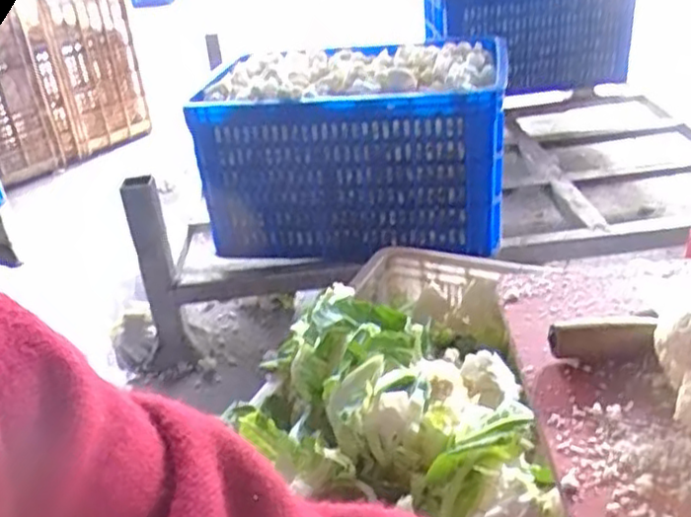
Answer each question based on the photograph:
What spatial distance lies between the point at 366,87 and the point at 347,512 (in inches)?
34.45

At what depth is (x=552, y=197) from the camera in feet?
4.73

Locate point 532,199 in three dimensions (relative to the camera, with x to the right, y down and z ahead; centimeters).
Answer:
(39.4, -12.4, 148.9)

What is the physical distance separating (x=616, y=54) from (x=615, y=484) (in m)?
1.95

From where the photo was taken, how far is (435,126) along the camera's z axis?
3.511 feet

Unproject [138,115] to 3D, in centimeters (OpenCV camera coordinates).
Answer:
(-66.8, -46.1, 228.0)

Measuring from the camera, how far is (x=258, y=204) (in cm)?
117.0

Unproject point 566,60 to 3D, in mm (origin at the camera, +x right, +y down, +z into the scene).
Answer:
(708, -635, 2265)

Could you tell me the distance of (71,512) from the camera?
0.19 metres

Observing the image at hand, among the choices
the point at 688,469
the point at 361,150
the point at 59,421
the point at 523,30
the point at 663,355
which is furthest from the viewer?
the point at 523,30

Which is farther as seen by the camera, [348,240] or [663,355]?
[348,240]

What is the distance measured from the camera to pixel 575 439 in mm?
480

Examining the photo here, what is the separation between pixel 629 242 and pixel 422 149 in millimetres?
404

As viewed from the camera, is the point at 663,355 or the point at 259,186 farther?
the point at 259,186

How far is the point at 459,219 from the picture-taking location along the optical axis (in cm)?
113.1

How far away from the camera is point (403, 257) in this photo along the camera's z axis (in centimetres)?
94.2

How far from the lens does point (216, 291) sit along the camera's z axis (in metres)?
1.20

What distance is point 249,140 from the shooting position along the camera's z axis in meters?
1.12

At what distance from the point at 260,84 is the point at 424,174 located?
0.977 feet

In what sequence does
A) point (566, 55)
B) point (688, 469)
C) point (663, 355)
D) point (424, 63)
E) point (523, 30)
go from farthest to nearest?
1. point (566, 55)
2. point (523, 30)
3. point (424, 63)
4. point (663, 355)
5. point (688, 469)

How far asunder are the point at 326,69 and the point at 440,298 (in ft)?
1.53

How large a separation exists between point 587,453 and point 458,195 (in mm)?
700

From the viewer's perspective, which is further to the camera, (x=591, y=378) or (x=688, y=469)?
(x=591, y=378)
